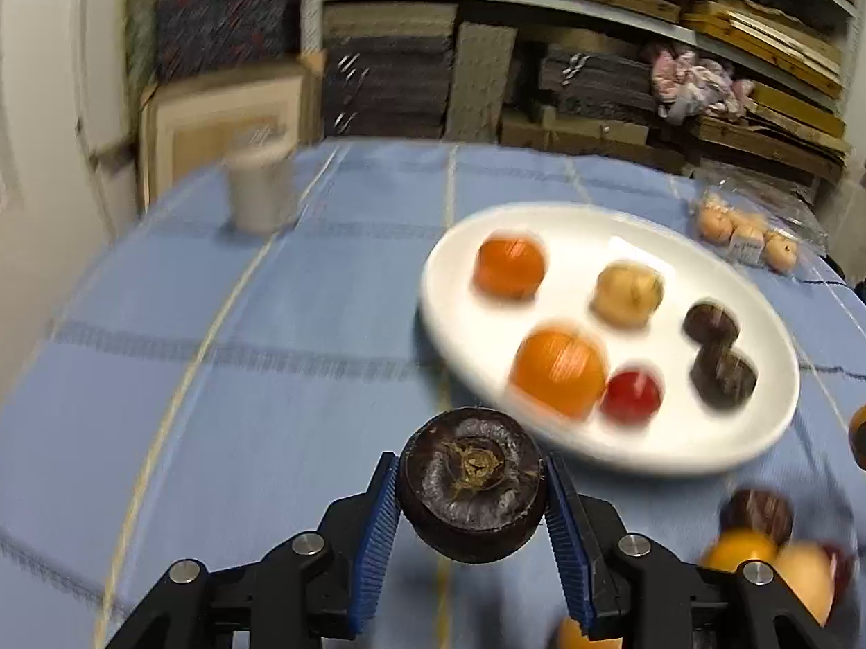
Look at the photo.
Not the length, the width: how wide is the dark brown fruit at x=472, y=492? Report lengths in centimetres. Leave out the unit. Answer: 3.8
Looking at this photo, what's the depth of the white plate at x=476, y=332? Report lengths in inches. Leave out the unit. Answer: 10.1
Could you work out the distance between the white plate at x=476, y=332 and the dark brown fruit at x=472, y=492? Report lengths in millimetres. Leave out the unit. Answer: 164
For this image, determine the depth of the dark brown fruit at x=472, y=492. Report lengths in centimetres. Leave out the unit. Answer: 10.0
